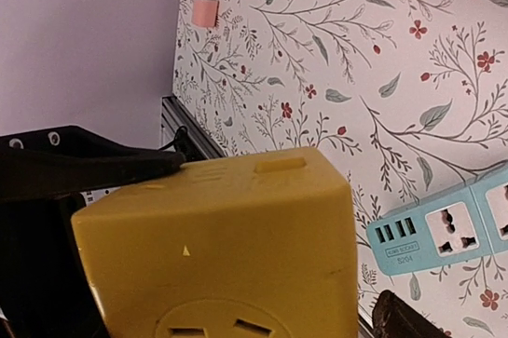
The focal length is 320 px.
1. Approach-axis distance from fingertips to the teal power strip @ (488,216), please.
6.1 centimeters.
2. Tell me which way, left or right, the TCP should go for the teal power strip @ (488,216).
Right.
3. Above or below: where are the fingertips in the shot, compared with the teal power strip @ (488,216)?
Below.
